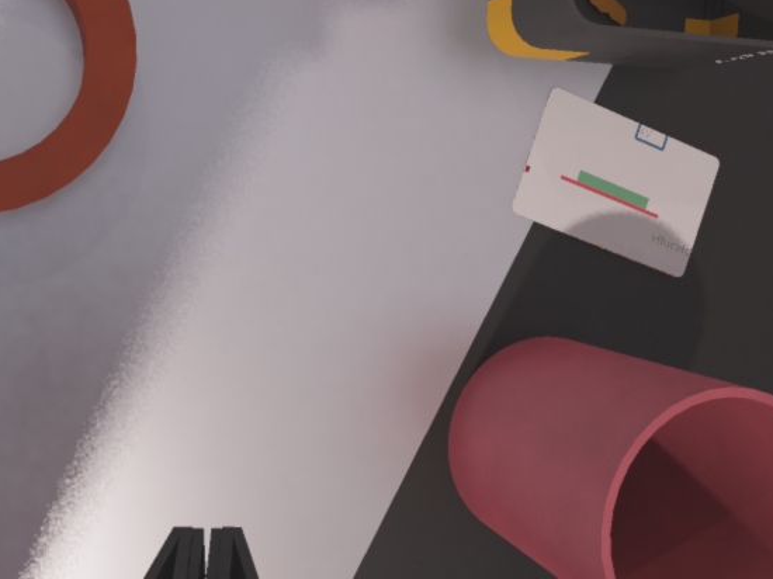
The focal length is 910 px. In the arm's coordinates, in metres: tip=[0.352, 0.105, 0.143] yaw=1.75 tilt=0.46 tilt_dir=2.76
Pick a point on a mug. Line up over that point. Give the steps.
Mug: at (678, 495)
Where the gripper would land: (104, 329)
Gap right in the picture ≈ 0.214 m
Gap up in the picture ≈ -0.067 m
Picture right, in the arm's axes = (cos(yaw), sin(yaw)) = (cos(1.75), sin(1.75)) = (-0.178, 0.984)
Picture up, in the arm's axes = (-sin(yaw), cos(yaw)) = (-0.984, -0.178)
Move = gap right × picture right + gap up × picture up = 0.214 × (-0.178, 0.984) + (-0.067) × (-0.984, -0.178) = (0.028, 0.223) m
Target = tip + move = (0.352, 0.105) + (0.028, 0.223) = (0.380, 0.328) m
Length of the move = √(0.028² + 0.223²) = 0.225 m
Lined up to begin with (within 0.02 m)? 0.225 ≥ 0.02, so no
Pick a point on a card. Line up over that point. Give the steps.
Card: at (614, 183)
Where the gripper would land: (104, 329)
Gap right in the picture ≈ 0.209 m
Gap up in the picture ≈ 0.053 m
Picture right, in the arm's axes = (cos(yaw), sin(yaw)) = (cos(1.75), sin(1.75)) = (-0.178, 0.984)
Picture up, in the arm's axes = (-sin(yaw), cos(yaw)) = (-0.984, -0.178)
Move = gap right × picture right + gap up × picture up = 0.209 × (-0.178, 0.984) + 0.053 × (-0.984, -0.178) = (-0.089, 0.196) m
Target = tip + move = (0.352, 0.105) + (-0.089, 0.196) = (0.263, 0.301) m
Length of the move = √((-0.089)² + 0.196²) = 0.215 m
Lined up to begin with (within 0.02 m)? 0.215 ≥ 0.02, so no
